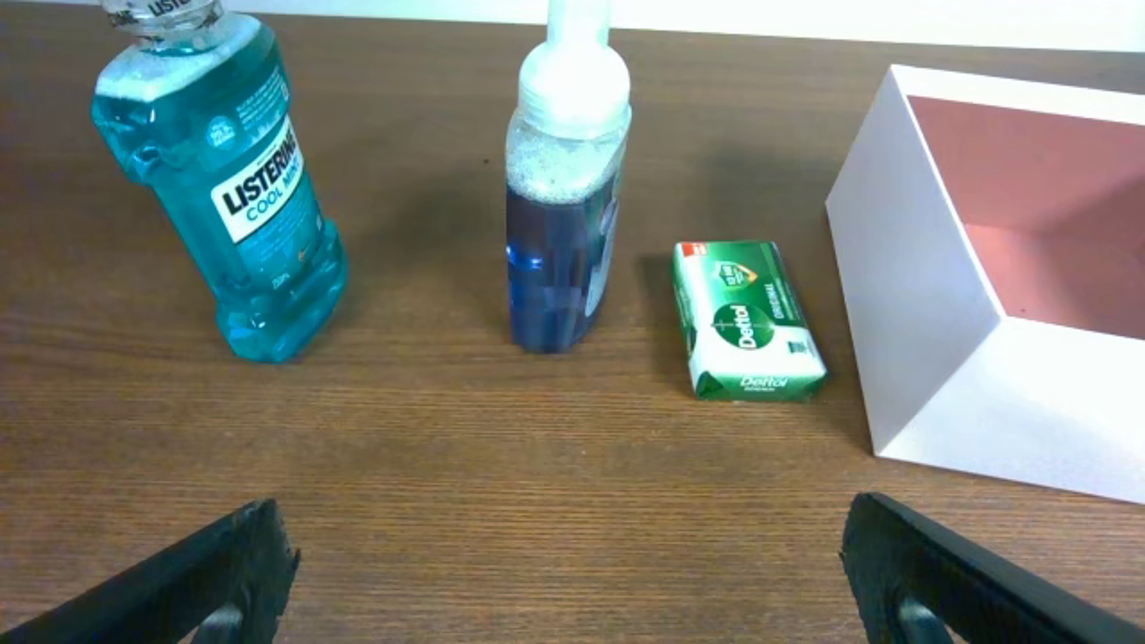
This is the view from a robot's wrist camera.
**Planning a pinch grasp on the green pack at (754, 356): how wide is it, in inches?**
About 2.2 in.

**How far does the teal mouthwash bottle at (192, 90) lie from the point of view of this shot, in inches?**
Roughly 7.2 in from the viewpoint.

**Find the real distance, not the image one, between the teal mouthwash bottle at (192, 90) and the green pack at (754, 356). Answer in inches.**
Estimated: 9.1 in.

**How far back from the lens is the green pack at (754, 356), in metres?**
It's roughly 0.256 m from the lens.

